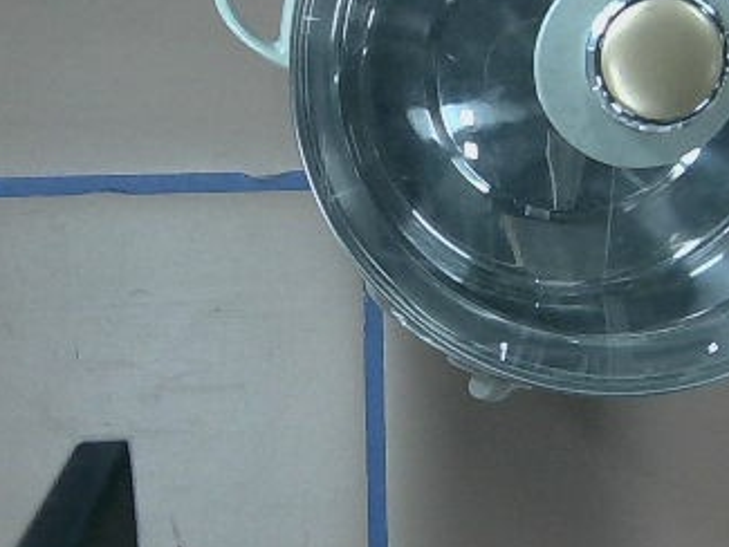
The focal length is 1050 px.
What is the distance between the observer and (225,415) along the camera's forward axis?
1.765 ft

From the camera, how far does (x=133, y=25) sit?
50.4 centimetres

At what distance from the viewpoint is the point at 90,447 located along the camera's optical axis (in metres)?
0.142

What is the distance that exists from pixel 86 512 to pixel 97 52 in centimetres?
41.7

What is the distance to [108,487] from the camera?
132 millimetres

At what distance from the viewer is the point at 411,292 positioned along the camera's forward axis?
1.273 ft

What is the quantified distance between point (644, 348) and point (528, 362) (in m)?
0.045

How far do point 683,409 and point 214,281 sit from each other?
0.802 feet

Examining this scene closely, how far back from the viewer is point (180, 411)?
0.538 metres

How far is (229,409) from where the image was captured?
1.763 feet

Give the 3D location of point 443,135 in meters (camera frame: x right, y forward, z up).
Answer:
(0.033, 0.436, 0.058)

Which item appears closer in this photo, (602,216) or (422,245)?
(422,245)

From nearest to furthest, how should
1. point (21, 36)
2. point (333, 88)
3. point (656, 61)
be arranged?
1. point (656, 61)
2. point (333, 88)
3. point (21, 36)

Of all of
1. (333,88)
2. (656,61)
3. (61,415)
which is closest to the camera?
(656,61)

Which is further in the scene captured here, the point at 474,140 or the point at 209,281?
the point at 209,281

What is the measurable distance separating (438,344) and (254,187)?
16.7 cm

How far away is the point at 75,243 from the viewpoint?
0.523 m

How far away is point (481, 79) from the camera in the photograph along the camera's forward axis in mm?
431

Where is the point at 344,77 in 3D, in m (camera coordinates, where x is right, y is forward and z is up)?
(-0.008, 0.393, 0.074)

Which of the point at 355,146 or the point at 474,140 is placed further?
the point at 474,140

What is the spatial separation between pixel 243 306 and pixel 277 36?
0.441ft

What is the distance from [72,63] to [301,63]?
0.176 metres

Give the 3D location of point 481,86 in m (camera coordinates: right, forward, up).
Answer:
(0.048, 0.432, 0.078)
